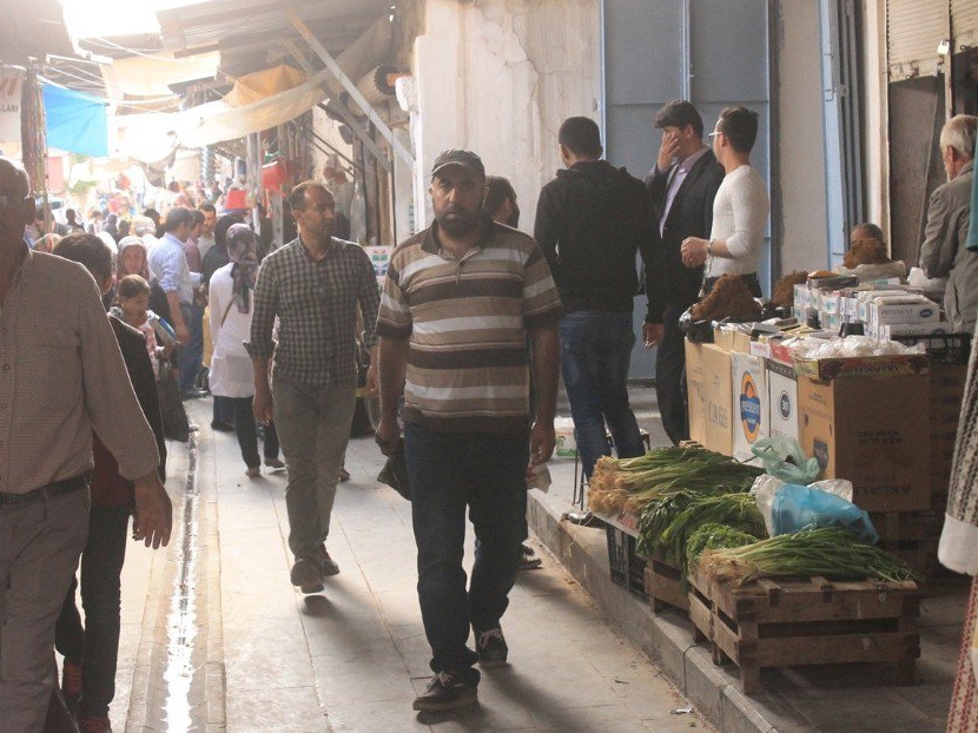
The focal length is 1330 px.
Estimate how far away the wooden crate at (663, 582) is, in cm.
573.4
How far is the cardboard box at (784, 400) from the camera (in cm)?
620.7
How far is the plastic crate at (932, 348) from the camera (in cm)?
584.0
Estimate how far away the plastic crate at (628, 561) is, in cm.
618.0
